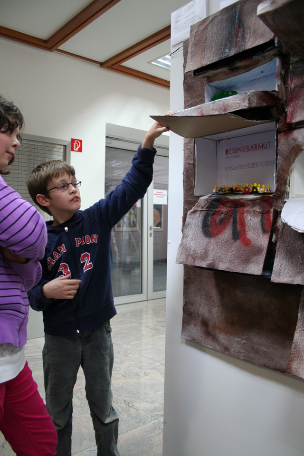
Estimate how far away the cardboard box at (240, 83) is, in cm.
118.9
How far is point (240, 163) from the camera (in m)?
1.257
